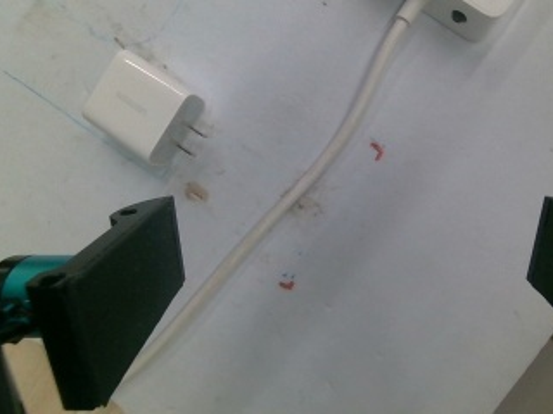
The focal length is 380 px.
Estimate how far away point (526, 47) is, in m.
0.214
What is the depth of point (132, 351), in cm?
7.6
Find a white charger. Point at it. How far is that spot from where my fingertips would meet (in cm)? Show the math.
Where the fingertips would meet: pixel (353, 231), depth ≈ 11.4 cm
White charger: pixel (144, 118), depth ≈ 20.4 cm
Ahead = object depth − fingertip depth = 20.4 − 11.4 = 9.0 cm
Right of the fingertips ≈ -10.7 cm
Down from the fingertips ≈ -5.6 cm
Total distance = √(ahead² + right² + down²) = √(9.0² + (-10.7)² + (-5.6)²) = 15.1 cm
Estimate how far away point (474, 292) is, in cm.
22.0
